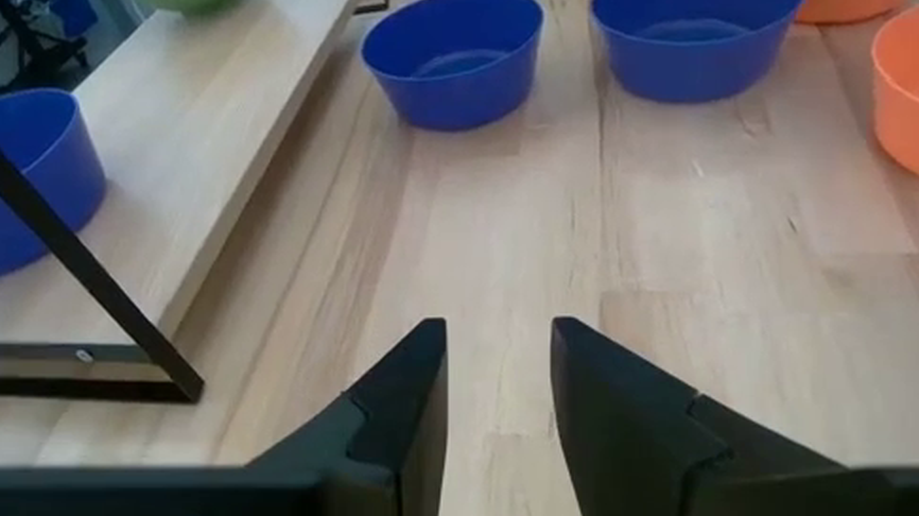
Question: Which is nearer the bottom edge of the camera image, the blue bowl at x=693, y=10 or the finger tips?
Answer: the finger tips

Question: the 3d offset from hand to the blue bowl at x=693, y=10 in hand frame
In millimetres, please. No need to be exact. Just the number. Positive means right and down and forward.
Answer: (156, -65, 349)

